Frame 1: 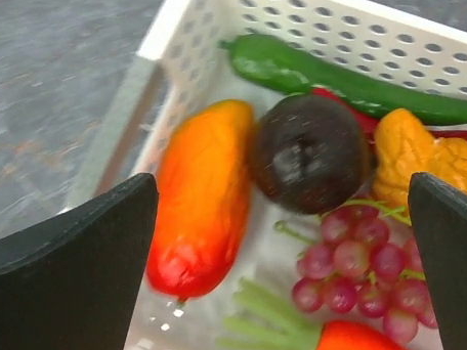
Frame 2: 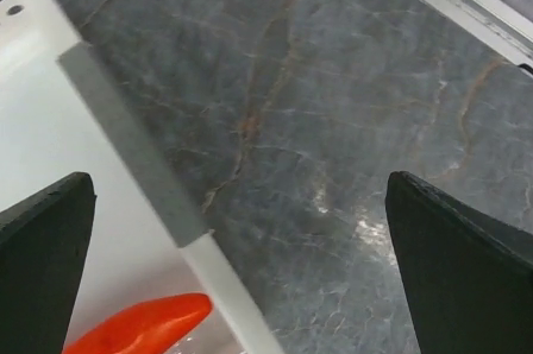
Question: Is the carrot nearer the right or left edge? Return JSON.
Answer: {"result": "left"}

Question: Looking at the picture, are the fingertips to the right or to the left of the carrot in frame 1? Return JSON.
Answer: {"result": "left"}

